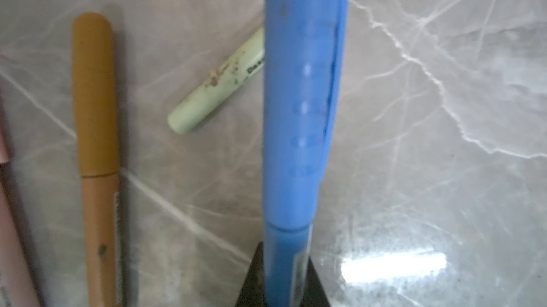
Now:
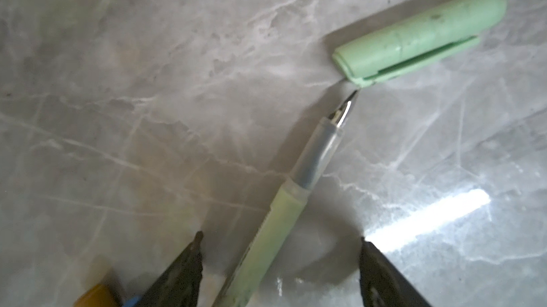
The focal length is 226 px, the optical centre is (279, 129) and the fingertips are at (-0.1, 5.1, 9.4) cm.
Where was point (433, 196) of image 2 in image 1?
[449, 64]
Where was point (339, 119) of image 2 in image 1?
out of view
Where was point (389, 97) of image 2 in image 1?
out of view
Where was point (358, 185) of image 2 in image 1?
[386, 27]
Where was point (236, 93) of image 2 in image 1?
out of view
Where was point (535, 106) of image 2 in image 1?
out of view
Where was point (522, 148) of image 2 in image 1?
[538, 49]
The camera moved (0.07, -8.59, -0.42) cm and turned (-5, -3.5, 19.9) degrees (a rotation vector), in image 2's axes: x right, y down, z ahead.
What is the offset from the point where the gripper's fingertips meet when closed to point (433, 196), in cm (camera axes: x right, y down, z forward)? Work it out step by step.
Same point in image 1: (449, 64)
Lens distortion: small
With the camera's turn undone = (449, 64) rotated by (5, 3.5, -19.9) degrees = (440, -24)
Disparity in y = -24 − 196 = -220 px
Pixels from centre = -24 − 129 = -153 px
Depth = (focal length × move down − pixels from centre × move ahead) / disparity = (226 × (-8.59) − (-153) × (-0.42)) / (-220) = (-1941.34 − 64.26) / (-220) = -2005.6 / (-220) = 9.1 cm
Right of the camera ≈ 6.2 cm
Down from the camera ≈ 2.5 cm
Offset = (right, down, depth) − fingertips = (6.2, 2.5, 9.1) − (-0.1, 5.1, 9.4) = (6.3, -2.6, -0.3) cm
Would closing now pinch that exact spot? no
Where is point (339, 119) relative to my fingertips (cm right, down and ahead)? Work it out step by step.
Same point in image 1: out of view, so can't triangulate
Depth by eye ≈ 8.6 cm
Right of the camera = (x − centre x) × depth / focal length = (339 − 279) × 8.6 / 226 = 2.3 cm
Down from the camera = (y − centre y) × depth / focal length = (119 − 129) × 8.6 / 226 = -0.4 cm
Offset = (right, down, depth) − fingertips = (2.3, -0.4, 8.6) − (-0.1, 5.1, 9.4) = (2.4, -5.5, -0.8) cm
Would closing now pinch that exact spot? no
